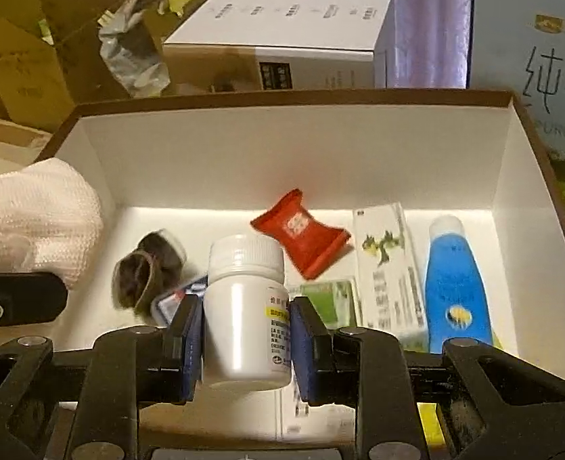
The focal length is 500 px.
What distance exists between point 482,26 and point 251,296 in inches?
10.55

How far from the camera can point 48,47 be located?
3.042 ft

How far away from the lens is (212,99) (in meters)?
0.364

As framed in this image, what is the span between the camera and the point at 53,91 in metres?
1.020

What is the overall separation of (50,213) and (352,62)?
262 millimetres

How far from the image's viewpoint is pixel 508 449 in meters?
0.059

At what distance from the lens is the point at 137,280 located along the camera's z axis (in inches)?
13.87

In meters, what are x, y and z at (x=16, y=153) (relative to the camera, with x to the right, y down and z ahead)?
(-0.635, -0.175, 1.083)

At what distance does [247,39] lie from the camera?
391 millimetres

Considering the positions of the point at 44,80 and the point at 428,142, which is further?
the point at 44,80

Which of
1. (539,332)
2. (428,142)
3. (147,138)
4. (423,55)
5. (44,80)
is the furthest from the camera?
(423,55)

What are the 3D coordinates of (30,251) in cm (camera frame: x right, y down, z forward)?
(-9.2, 0.9, 16.9)

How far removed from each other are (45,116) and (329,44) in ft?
3.130

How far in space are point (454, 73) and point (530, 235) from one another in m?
1.172

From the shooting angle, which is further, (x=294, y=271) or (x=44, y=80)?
(x=44, y=80)

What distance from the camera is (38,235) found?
172 mm

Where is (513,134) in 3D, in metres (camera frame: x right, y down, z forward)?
(0.167, -0.065, 0.332)

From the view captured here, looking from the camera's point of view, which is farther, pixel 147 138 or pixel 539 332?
pixel 147 138

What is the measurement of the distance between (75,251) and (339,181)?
0.263m

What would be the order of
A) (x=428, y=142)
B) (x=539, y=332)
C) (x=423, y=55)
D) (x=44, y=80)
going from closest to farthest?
(x=539, y=332)
(x=428, y=142)
(x=44, y=80)
(x=423, y=55)

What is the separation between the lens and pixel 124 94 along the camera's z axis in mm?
1178

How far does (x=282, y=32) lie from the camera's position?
389mm

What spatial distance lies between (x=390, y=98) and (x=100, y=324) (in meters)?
0.277
